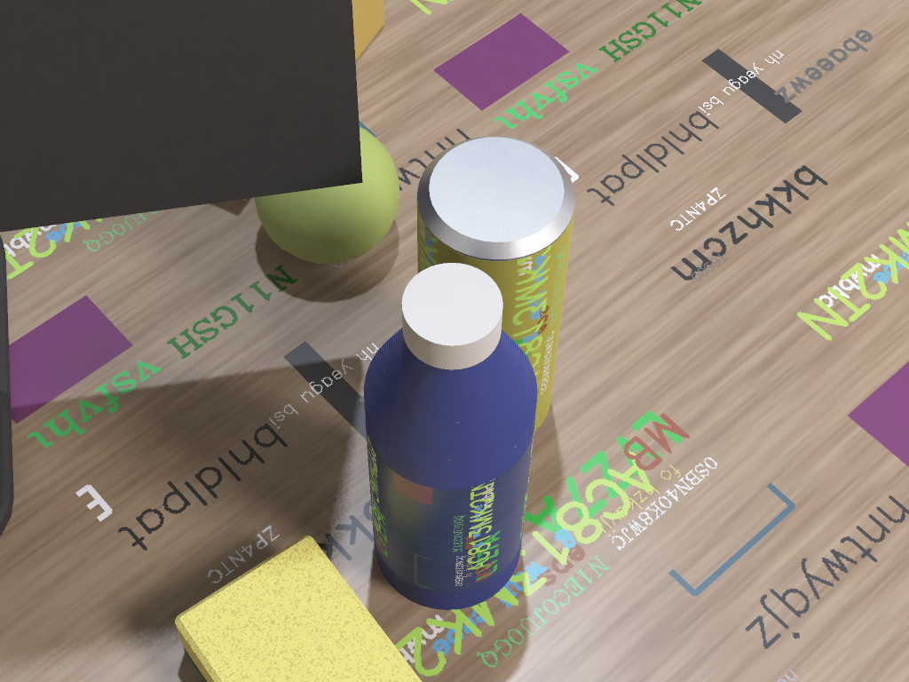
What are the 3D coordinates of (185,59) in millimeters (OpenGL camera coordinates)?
(-87, 91, -498)

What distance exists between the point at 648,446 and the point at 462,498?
0.136 meters

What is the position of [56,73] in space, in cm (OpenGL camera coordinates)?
(-12.7, 8.5, -49.2)

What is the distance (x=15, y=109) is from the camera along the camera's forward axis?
502mm

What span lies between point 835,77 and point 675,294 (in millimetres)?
152

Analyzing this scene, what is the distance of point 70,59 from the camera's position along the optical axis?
0.489m

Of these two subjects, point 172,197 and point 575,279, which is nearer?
point 172,197

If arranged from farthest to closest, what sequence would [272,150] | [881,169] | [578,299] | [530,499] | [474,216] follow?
[881,169], [578,299], [530,499], [272,150], [474,216]

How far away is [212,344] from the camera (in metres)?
0.638

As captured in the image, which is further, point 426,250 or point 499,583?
point 499,583

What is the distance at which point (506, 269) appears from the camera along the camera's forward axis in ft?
1.664

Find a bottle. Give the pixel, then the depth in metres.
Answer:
(449, 441), 0.478 metres

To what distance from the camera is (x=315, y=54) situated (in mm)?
507

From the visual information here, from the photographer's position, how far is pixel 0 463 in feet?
1.951

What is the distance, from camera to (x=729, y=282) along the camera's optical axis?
659mm

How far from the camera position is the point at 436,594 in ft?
1.849

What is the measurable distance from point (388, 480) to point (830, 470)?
19.8 centimetres

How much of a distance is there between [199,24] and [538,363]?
0.573ft
